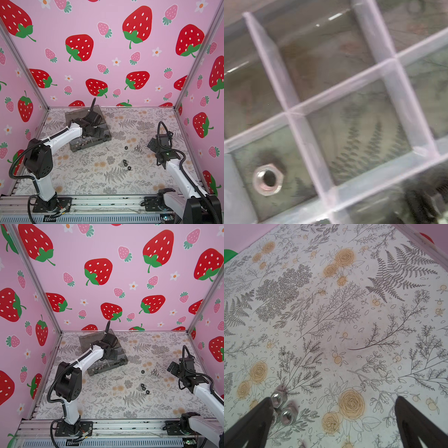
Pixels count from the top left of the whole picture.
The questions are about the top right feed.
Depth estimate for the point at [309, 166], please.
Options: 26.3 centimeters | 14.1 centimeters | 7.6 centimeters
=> 14.1 centimeters
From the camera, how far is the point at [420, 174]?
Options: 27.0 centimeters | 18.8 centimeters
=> 18.8 centimeters
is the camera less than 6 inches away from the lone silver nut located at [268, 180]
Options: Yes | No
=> No
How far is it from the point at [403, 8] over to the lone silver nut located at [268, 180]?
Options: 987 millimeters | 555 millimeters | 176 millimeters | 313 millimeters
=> 176 millimeters
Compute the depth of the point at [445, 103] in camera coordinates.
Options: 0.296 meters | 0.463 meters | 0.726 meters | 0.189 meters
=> 0.189 meters
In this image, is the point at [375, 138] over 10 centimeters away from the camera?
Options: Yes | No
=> Yes
